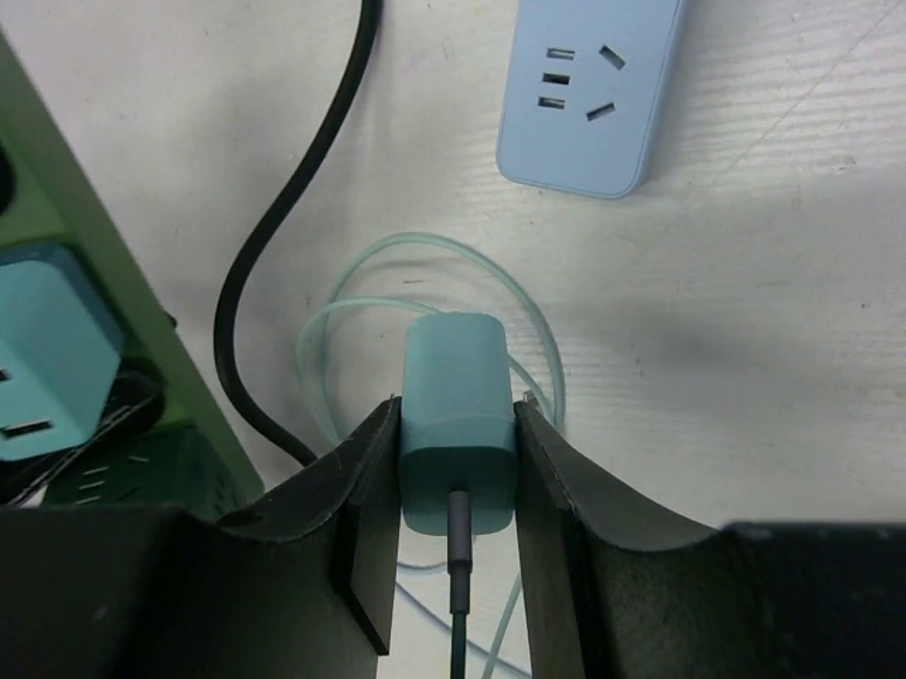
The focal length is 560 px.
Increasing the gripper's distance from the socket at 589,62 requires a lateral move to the left.
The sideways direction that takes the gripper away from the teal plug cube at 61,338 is right.
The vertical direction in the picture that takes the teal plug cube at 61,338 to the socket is up.
